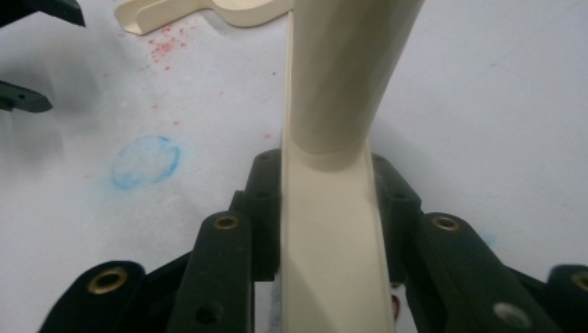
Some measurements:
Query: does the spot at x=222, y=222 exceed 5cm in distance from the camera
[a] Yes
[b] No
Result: a
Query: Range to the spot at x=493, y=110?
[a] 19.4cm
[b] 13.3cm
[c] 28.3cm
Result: a
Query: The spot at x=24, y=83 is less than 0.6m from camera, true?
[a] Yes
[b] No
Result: a
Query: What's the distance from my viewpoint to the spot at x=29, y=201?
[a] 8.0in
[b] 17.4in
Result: a
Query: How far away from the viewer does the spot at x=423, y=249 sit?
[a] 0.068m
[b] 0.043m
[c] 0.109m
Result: a
